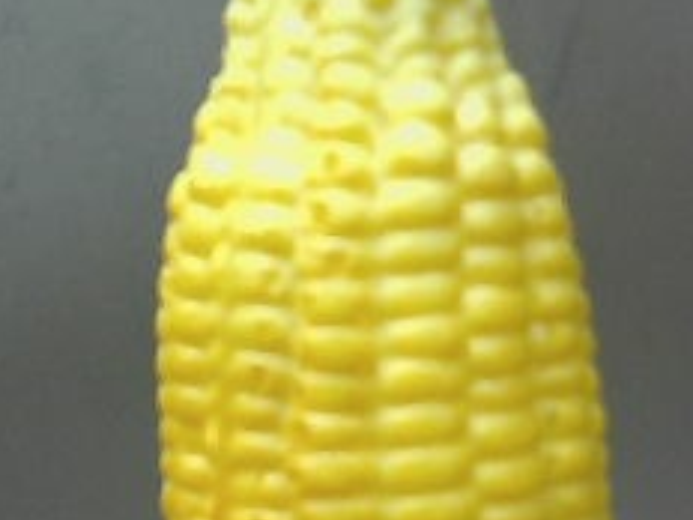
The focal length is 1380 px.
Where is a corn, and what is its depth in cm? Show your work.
Location: (377, 392)
Endpoints: (159, 365), (591, 338)
Apparent size = √((591 − 159)² + (365 − 338)²) = 433 px
Real size ≈ 4.1 cm
Distance from the camera = focal length × real size ÷ apparent size = 1380 × 4.1 ÷ 433 = 13.1 cm
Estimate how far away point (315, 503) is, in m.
0.123
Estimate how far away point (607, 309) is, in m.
0.360
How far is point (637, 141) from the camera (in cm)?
34.8
